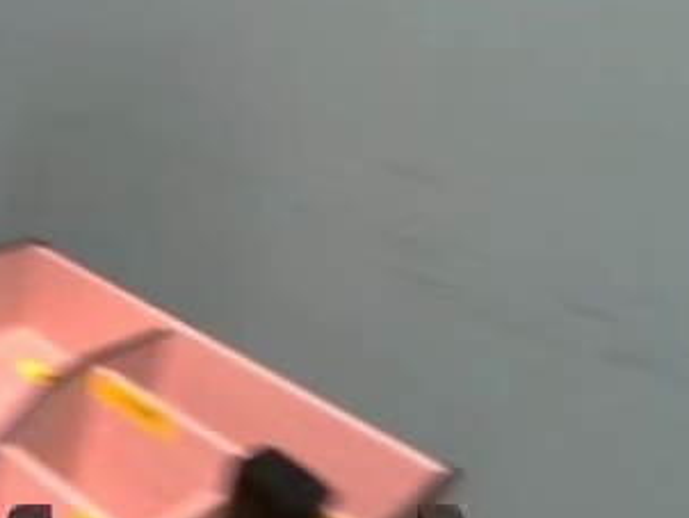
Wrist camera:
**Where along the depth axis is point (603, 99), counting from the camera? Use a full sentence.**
The camera sees point (603, 99) at a depth of 485 millimeters.

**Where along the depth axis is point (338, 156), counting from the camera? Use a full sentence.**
The camera sees point (338, 156) at a depth of 565 millimeters.

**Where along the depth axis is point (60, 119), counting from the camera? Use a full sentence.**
The camera sees point (60, 119) at a depth of 677 millimeters.

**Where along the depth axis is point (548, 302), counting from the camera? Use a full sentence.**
The camera sees point (548, 302) at a depth of 520 millimeters.

